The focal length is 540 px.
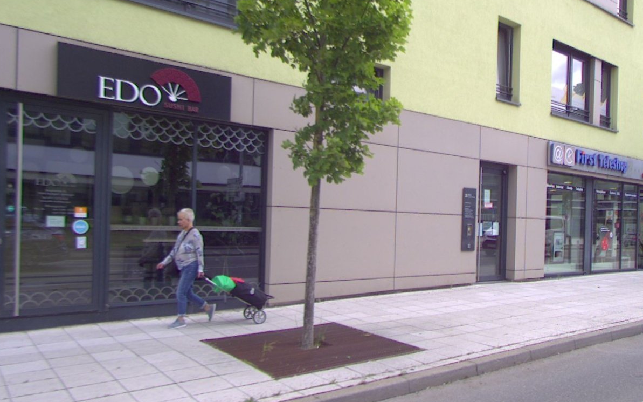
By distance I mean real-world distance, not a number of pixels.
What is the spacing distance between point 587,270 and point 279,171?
1020cm

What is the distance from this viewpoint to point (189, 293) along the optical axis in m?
7.77

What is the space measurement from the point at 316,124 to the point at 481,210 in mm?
6709

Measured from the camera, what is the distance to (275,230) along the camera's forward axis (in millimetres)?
9051

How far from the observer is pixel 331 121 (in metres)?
6.40

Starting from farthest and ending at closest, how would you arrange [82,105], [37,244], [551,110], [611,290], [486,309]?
1. [551,110]
2. [611,290]
3. [37,244]
4. [486,309]
5. [82,105]

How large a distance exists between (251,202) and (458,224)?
15.1 feet

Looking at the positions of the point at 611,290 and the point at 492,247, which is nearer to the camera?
the point at 611,290

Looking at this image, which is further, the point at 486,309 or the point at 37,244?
the point at 37,244

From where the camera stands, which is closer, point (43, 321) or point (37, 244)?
point (43, 321)

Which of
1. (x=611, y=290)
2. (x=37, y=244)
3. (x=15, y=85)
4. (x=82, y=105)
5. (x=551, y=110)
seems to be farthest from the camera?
(x=551, y=110)

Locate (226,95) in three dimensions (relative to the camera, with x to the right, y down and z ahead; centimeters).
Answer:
(-142, -155, 852)

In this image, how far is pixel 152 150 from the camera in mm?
11533

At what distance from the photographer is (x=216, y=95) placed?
8445 millimetres

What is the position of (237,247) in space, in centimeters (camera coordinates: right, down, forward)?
(-151, 82, 1010)

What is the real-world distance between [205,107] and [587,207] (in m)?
11.4

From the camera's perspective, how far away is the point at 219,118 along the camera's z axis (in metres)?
8.52

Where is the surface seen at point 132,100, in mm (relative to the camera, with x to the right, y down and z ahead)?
(-2589, -1338, 7900)

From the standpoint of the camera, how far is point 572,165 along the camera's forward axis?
45.1 ft

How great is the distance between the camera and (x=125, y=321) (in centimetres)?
784

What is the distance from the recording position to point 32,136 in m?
11.0

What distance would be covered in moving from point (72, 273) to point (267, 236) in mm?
3443

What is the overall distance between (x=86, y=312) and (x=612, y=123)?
1470 cm
